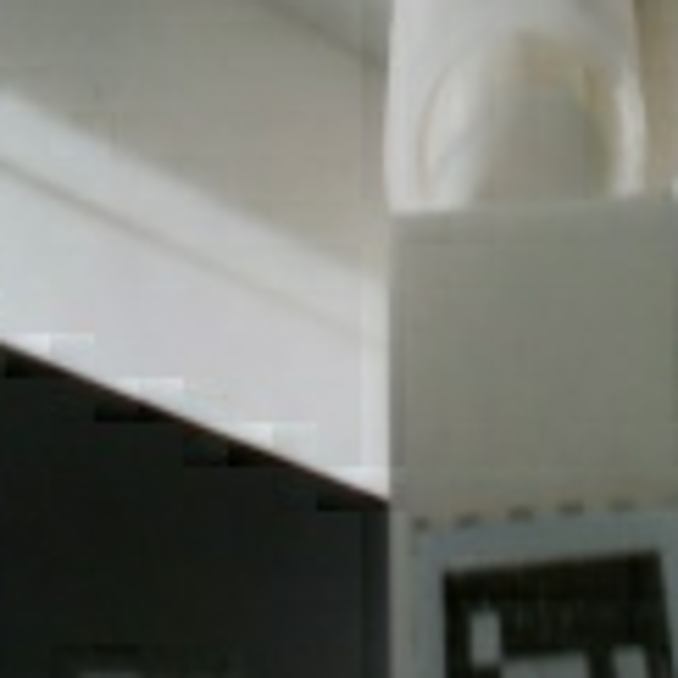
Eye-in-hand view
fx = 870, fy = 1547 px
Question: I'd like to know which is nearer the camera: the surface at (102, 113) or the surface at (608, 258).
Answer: the surface at (608, 258)

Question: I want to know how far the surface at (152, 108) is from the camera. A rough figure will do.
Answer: 121 mm

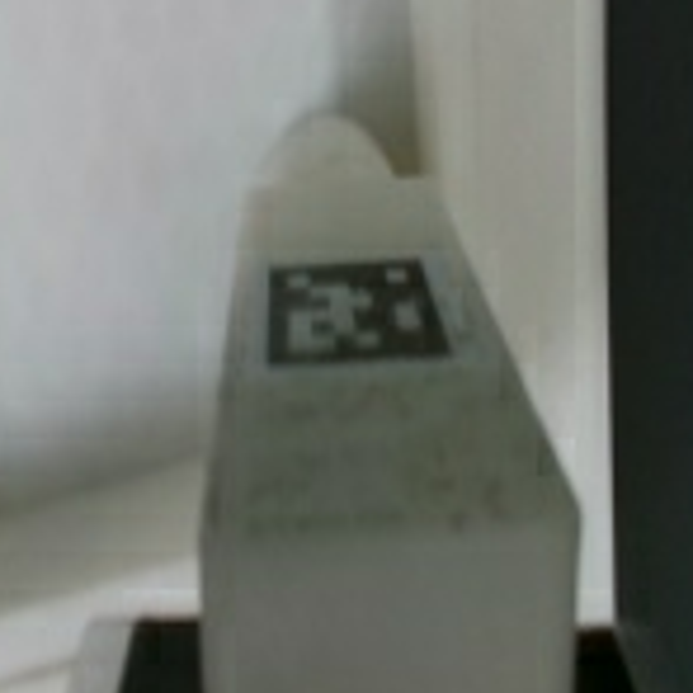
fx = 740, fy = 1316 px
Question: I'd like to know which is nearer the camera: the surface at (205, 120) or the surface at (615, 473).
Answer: the surface at (205, 120)

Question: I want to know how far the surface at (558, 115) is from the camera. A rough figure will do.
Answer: 118 mm

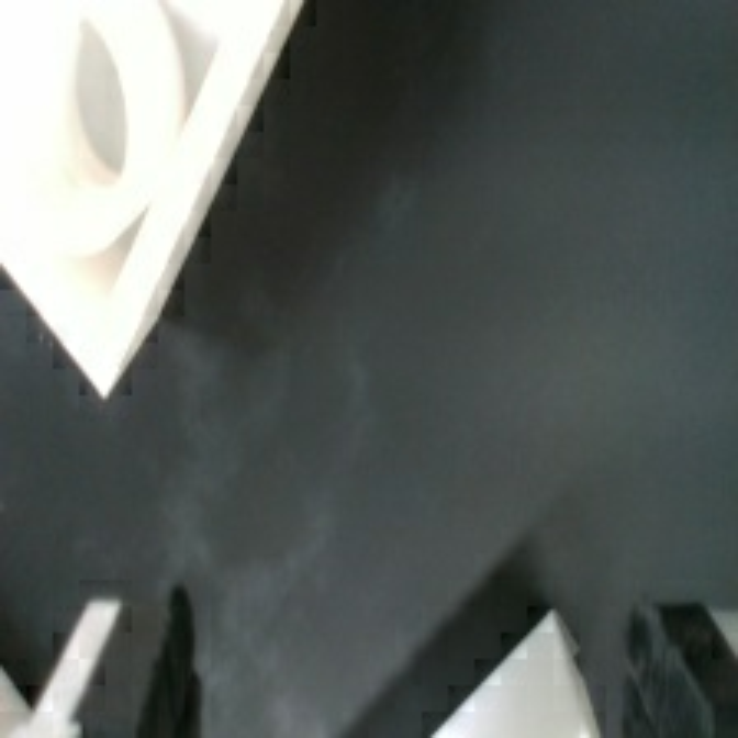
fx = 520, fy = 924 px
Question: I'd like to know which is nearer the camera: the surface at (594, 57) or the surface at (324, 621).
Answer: the surface at (594, 57)

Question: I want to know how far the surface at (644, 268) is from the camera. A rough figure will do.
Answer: 145 mm

